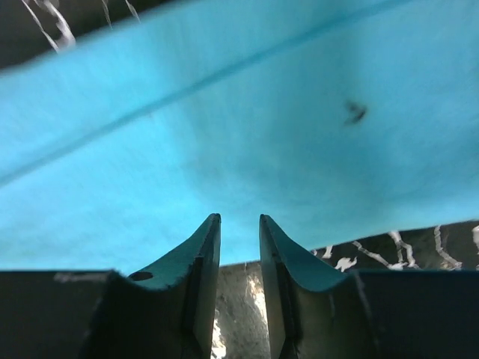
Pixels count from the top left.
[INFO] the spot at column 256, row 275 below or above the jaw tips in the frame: below
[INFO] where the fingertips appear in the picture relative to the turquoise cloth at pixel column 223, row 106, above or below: below
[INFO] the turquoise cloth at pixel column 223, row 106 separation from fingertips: 6.3 cm
